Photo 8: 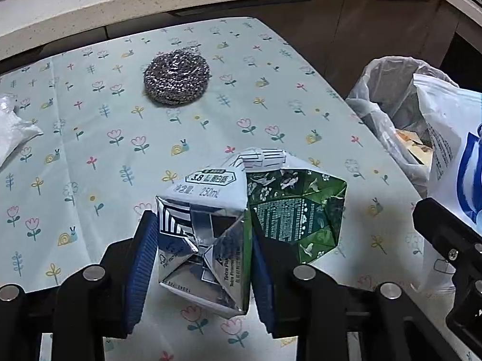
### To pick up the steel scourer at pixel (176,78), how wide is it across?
Approximately 7.5 centimetres

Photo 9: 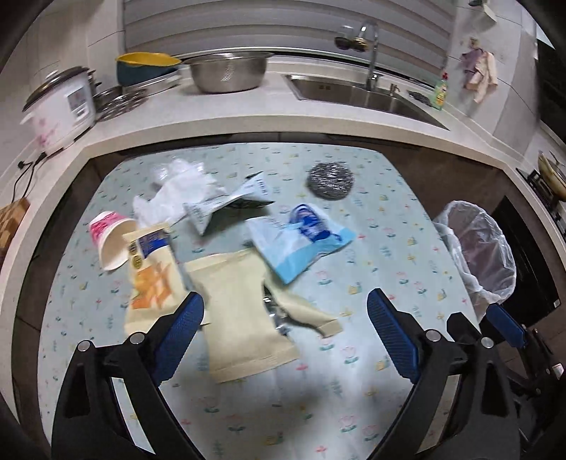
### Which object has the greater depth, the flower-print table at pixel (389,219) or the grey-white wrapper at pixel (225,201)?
The flower-print table

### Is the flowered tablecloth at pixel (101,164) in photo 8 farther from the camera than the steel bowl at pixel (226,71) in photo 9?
No

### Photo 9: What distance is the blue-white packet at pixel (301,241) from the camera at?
Approximately 22.5 centimetres

